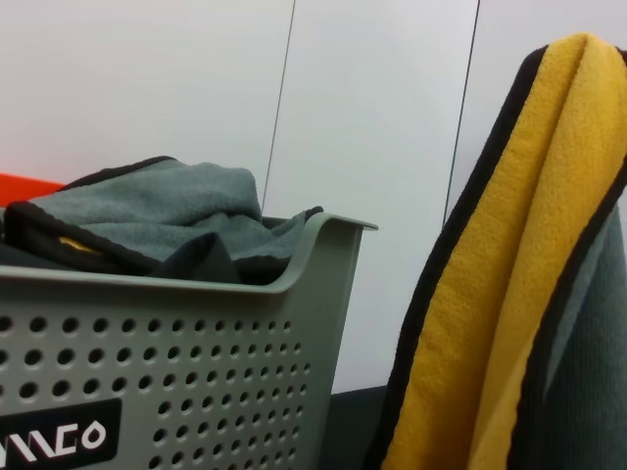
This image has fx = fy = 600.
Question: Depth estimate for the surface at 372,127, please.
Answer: 73.0 cm

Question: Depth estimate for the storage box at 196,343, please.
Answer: 22.8 cm

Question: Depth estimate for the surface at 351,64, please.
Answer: 68.8 cm

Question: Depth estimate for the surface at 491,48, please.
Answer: 89.7 cm

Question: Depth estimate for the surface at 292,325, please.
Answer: 27.1 cm

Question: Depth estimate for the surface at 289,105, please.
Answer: 61.7 cm

